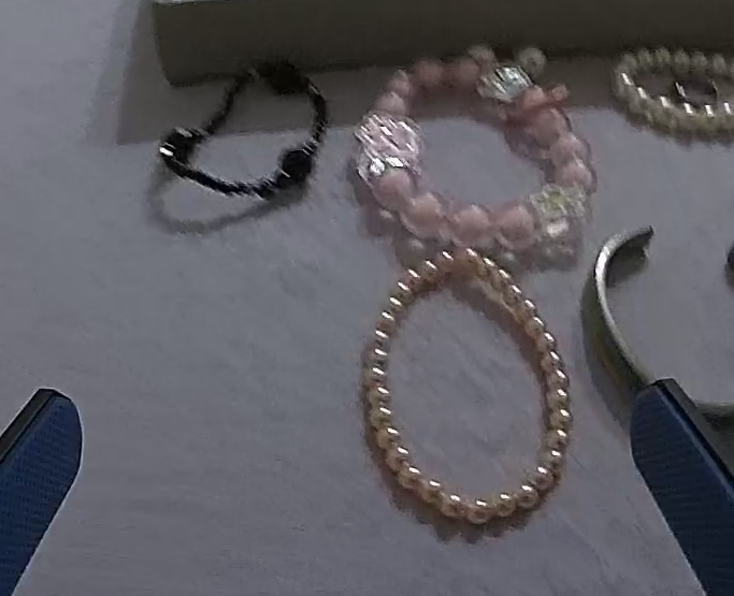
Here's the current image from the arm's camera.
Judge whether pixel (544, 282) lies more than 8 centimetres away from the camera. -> yes
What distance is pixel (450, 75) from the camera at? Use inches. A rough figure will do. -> approx. 9 inches
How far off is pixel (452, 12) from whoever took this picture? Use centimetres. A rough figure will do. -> approx. 22 centimetres
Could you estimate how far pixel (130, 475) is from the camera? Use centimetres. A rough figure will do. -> approx. 14 centimetres
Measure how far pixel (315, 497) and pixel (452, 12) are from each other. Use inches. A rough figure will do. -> approx. 7 inches
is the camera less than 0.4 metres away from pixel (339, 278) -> yes
